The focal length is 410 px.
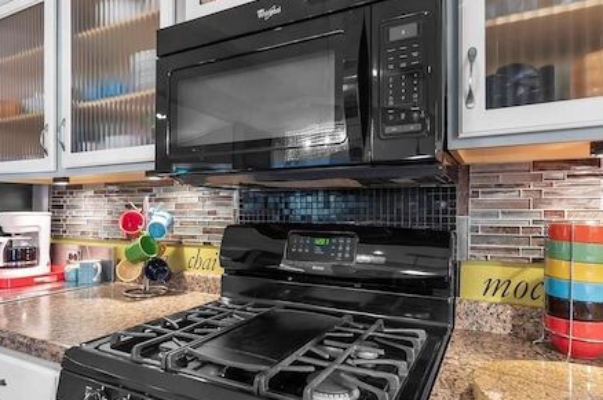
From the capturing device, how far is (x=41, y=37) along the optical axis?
1.74 metres

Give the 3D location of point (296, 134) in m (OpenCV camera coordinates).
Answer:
(-0.01, -0.17, 1.05)

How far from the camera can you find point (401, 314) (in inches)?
45.4

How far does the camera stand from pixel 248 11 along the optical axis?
1.12 metres

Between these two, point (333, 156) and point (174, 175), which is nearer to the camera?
point (333, 156)

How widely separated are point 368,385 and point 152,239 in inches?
47.4

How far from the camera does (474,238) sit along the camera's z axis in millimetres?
1179

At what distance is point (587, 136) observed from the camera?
82 cm

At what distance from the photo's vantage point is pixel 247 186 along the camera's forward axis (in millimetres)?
1451

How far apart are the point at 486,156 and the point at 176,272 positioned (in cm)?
131

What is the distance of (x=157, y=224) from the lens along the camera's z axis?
67.0 inches

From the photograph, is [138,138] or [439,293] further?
[138,138]

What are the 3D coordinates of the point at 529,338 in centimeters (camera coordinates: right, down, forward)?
(60, 37, 107)

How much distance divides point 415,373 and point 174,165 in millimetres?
871

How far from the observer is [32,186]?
2274 millimetres

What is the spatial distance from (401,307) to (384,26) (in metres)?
0.74

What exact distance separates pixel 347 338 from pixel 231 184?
648mm

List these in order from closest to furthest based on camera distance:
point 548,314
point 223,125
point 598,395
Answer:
point 598,395 < point 548,314 < point 223,125

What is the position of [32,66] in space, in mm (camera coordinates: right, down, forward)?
(-1143, -567, 1789)

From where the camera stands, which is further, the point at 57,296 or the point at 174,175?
the point at 57,296

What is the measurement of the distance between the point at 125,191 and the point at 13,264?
0.56 metres

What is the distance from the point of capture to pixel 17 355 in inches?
44.8

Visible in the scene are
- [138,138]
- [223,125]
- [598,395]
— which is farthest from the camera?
[138,138]
